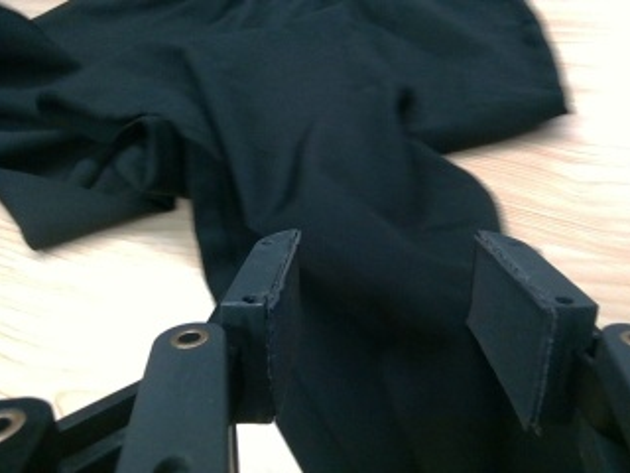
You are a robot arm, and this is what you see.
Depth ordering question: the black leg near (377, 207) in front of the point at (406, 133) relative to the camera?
Yes.
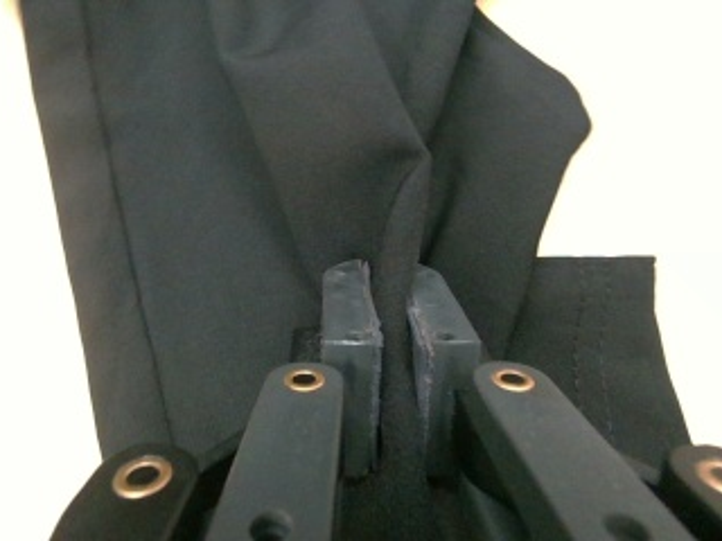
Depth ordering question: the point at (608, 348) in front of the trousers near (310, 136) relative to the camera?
Yes.
